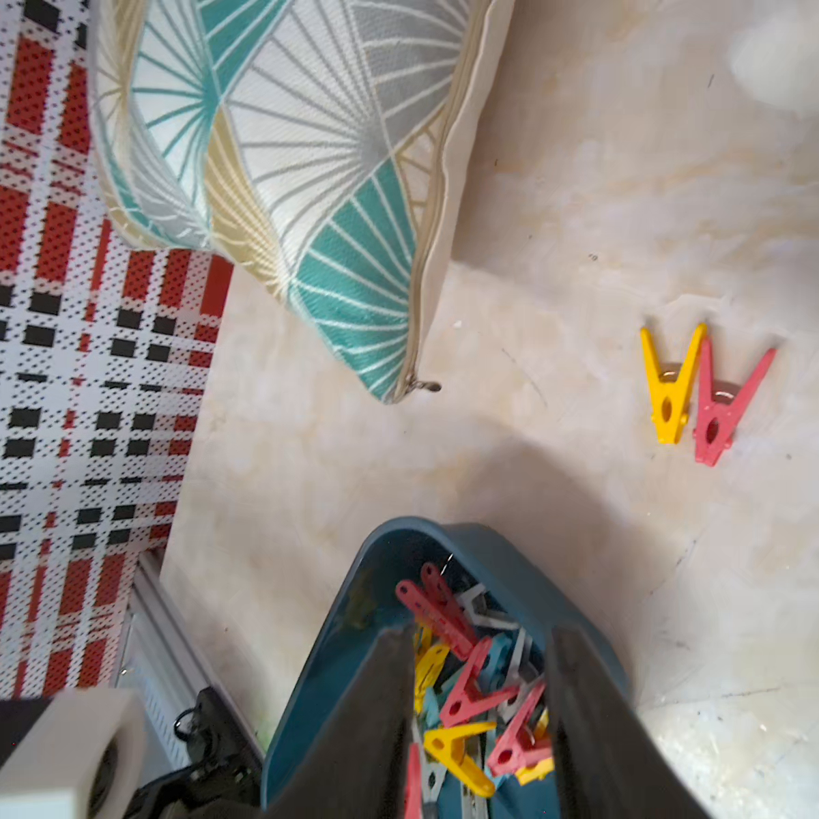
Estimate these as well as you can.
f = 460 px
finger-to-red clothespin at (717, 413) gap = 6.4 inches.
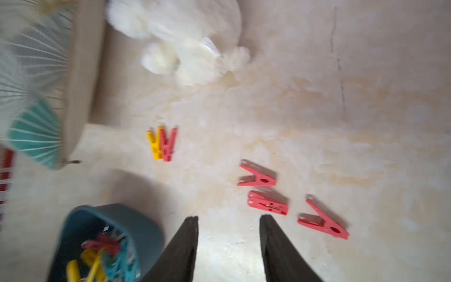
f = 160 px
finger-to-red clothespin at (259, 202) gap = 5.0 inches.
